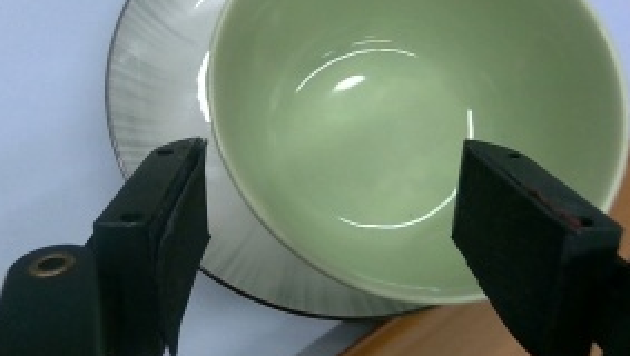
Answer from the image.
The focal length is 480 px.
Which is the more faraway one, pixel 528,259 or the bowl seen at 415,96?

bowl seen at 415,96

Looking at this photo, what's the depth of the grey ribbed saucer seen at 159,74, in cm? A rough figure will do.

19

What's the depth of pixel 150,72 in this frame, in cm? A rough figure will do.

19

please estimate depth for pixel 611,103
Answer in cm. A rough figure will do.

15

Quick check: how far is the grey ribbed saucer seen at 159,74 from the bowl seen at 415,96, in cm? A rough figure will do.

11

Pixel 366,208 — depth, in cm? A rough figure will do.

20

